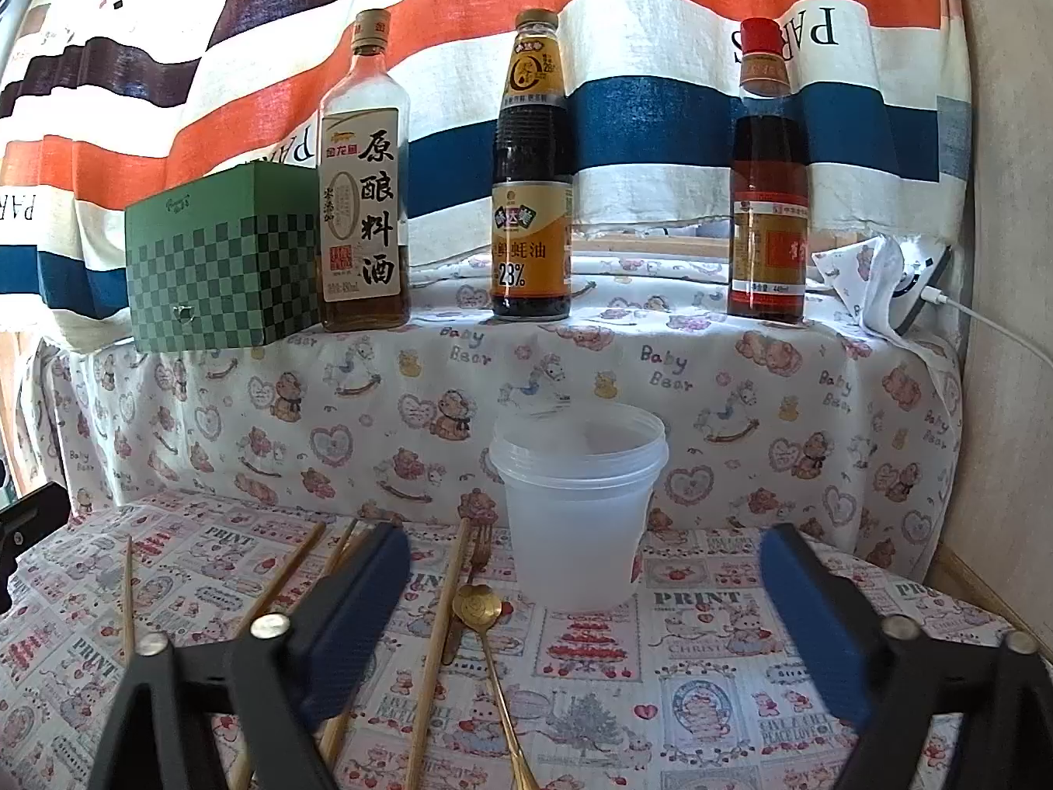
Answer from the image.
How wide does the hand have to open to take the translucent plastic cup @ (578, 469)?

about 7.7 centimeters

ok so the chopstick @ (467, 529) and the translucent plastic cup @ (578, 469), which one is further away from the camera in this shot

the chopstick

